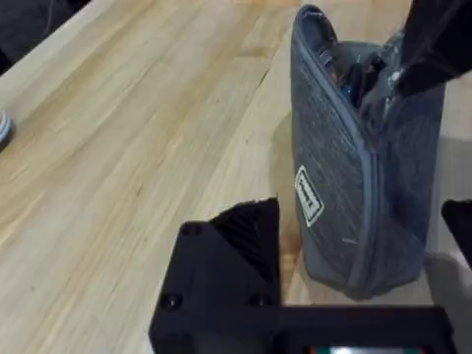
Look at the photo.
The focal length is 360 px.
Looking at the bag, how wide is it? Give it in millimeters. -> 91
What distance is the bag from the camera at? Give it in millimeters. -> 186
